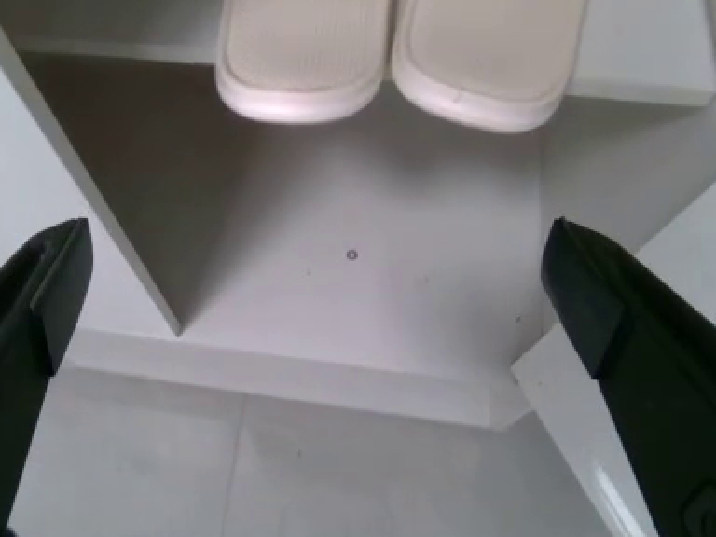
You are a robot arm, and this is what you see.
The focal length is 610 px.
Could you work out the distance between the spot at (302, 440) and the spot at (344, 293)?
(A) 19 cm
(B) 2 cm
(C) 9 cm
(D) 4 cm
-> (A)
I'm trying to figure out if the spot at (187, 232) or the spot at (534, 459) is closer to the camera. Which?
(A) the spot at (534, 459)
(B) the spot at (187, 232)
-> (B)
If I'm looking through this camera, how far away is the spot at (528, 334)?
(A) 83 cm
(B) 48 cm
-> (B)
Quick check: how far is the spot at (528, 334) from the spot at (467, 196)?
(A) 6 cm
(B) 3 cm
(C) 12 cm
(D) 2 cm
-> (C)
From the camera, how far is the spot at (243, 45)?
(A) 16 cm
(B) 26 cm
-> (B)
Tell me if the spot at (467, 196) is beyond 30 cm from the camera.
(A) Yes
(B) No
-> (A)
Let me know the depth of the spot at (344, 293).
(A) 49 cm
(B) 229 cm
(C) 23 cm
(D) 106 cm
-> (A)
Does the gap between the lens and the spot at (302, 440) exceed 100 cm?
(A) Yes
(B) No
-> (B)
